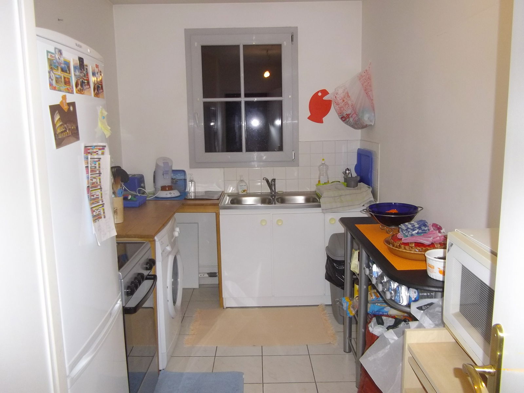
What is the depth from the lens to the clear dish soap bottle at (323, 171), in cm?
359.6
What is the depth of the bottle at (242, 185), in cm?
359.4
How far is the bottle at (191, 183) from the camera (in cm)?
357.2
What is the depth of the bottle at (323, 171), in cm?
359.6
